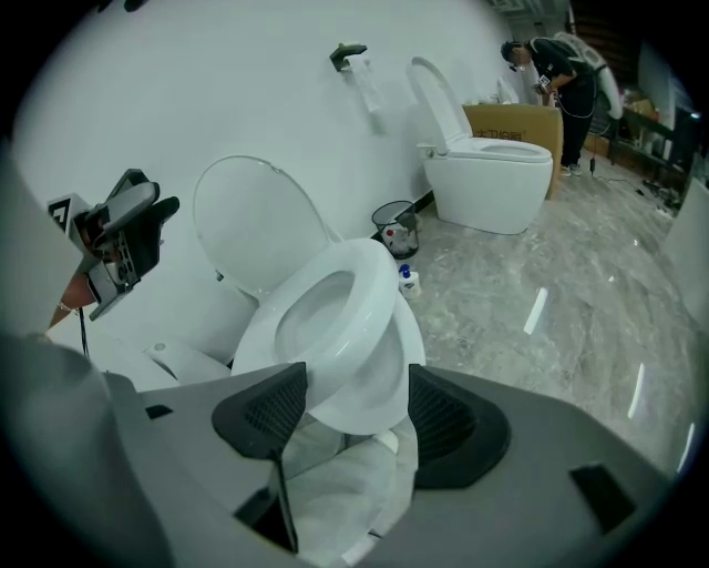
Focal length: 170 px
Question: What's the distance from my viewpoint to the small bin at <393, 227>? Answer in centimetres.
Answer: 82.8 cm

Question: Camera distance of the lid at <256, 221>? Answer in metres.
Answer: 0.434 m

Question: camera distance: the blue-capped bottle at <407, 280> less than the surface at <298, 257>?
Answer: no

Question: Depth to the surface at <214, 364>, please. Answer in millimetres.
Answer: 662 mm

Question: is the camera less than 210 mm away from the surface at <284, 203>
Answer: no

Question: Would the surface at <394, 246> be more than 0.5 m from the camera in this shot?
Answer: yes

